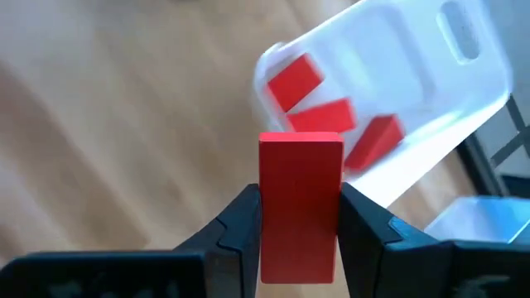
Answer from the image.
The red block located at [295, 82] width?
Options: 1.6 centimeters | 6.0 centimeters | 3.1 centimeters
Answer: 3.1 centimeters
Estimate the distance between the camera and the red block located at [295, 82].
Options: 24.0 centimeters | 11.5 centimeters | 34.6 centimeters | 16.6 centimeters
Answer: 24.0 centimeters
